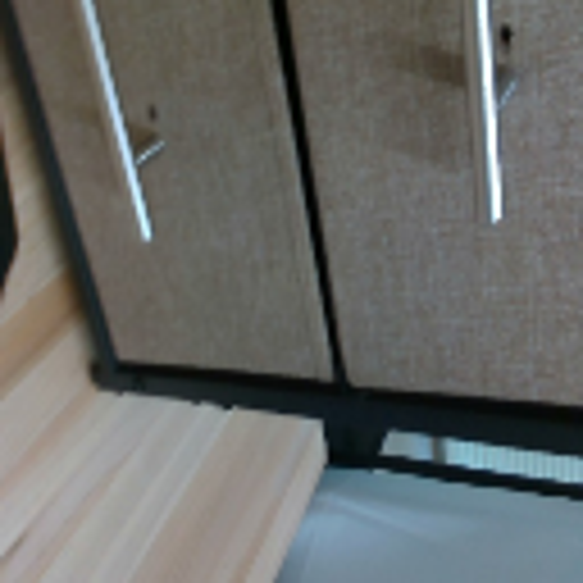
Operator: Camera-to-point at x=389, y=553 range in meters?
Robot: about 0.728 m
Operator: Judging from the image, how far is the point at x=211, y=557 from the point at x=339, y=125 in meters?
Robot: about 0.424 m
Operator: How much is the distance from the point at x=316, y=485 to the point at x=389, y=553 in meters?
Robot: about 0.125 m
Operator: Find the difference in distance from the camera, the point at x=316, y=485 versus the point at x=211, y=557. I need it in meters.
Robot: about 0.202 m
